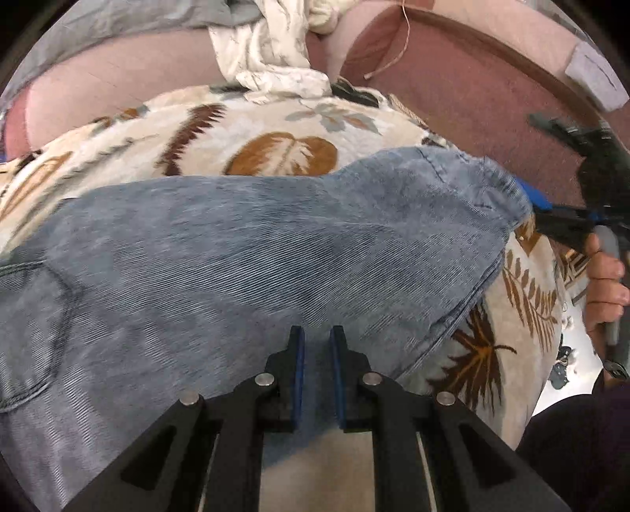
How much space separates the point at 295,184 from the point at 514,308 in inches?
9.66

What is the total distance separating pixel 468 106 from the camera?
0.382 metres

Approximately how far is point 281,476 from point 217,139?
0.309 meters

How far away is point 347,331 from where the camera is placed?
12.7 cm

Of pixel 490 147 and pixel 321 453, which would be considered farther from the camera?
pixel 490 147

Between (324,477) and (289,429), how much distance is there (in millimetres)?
60

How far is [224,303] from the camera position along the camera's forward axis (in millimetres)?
118

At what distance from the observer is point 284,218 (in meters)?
0.153

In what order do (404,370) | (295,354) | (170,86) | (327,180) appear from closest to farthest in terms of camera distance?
(295,354) < (404,370) < (327,180) < (170,86)

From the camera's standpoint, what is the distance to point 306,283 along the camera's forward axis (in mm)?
134

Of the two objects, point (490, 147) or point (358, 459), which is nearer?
point (358, 459)

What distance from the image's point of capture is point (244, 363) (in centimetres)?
10.4

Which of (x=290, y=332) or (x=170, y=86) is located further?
(x=170, y=86)

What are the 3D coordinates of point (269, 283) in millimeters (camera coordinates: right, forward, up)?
(-24, 129, -7)

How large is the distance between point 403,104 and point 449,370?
2.020ft

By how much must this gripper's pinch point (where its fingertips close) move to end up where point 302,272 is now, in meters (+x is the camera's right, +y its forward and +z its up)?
(-0.006, 0.005, 0.034)

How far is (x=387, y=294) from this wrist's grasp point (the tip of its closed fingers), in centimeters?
5.0

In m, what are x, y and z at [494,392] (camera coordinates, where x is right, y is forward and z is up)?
(0.141, 0.131, -0.095)

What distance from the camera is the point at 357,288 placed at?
0.458 feet

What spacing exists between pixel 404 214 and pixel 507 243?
0.198m

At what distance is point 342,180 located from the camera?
0.198 meters

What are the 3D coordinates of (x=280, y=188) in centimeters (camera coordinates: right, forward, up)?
(-2.5, 17.2, 6.2)

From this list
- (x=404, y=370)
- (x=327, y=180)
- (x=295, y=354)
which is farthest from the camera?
(x=327, y=180)

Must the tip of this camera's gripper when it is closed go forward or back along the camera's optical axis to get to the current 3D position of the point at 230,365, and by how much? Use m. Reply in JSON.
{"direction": "back", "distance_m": 0.028}

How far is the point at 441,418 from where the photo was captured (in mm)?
54

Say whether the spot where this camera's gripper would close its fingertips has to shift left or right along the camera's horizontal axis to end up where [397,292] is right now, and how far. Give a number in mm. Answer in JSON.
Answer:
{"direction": "right", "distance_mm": 52}

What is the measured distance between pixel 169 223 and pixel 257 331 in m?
0.090
